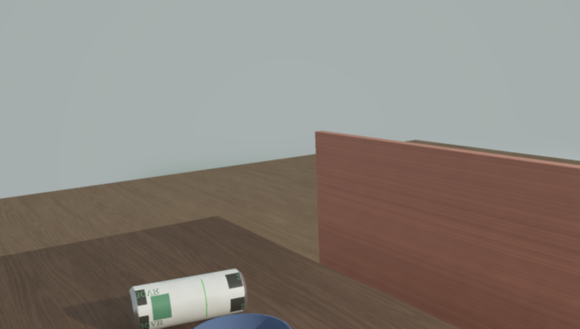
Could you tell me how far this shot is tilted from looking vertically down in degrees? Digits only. 80
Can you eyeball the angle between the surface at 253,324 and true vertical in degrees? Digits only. 6
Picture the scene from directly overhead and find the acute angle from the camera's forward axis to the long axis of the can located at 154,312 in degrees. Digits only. 68
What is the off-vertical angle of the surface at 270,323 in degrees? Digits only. 3
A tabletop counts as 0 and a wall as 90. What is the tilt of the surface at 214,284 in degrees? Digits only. 40
